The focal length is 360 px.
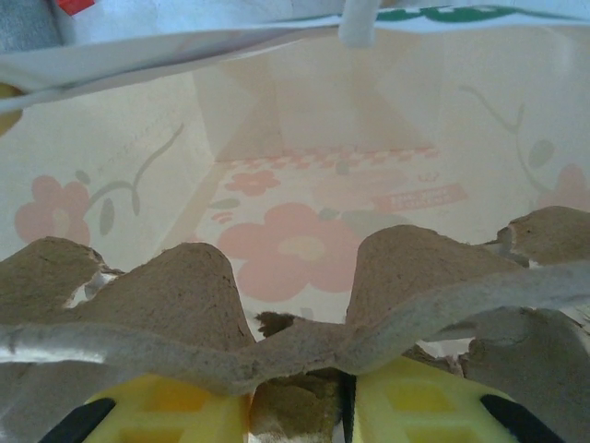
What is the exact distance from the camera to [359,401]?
6.6cm

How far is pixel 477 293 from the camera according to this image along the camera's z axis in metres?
0.065

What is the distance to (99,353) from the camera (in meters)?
0.063

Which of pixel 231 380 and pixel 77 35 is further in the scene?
pixel 77 35

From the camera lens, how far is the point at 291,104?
355 mm

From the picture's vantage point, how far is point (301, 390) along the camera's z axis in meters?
0.072

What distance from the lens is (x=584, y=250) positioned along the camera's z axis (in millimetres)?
86

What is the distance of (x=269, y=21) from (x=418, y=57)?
0.155 m

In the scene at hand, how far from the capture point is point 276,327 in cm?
7.5

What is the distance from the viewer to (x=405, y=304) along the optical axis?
0.066m

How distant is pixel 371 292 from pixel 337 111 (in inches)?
11.73

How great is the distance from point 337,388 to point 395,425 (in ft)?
0.066

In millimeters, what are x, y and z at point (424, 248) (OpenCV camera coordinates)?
(32, 6, 86)

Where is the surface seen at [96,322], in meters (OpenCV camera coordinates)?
(-0.037, 0.019, 0.068)

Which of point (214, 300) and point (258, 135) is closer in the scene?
point (214, 300)

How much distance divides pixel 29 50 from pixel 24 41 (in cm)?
1.1

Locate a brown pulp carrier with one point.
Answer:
(194, 295)

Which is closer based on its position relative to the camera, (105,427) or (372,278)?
(105,427)
